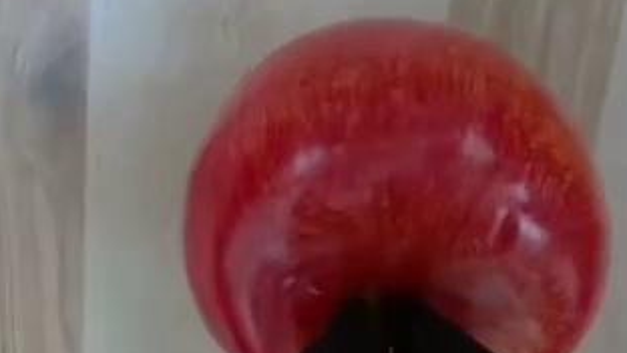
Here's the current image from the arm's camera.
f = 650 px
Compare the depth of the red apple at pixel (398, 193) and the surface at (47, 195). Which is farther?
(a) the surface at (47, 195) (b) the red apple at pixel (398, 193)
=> (a) the surface at (47, 195)
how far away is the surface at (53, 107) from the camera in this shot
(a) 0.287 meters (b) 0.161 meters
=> (b) 0.161 meters
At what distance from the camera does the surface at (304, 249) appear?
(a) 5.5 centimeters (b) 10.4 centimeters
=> (b) 10.4 centimeters
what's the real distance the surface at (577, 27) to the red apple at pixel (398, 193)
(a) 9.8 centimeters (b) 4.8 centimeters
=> (a) 9.8 centimeters
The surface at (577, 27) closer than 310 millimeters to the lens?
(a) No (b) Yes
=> (b) Yes
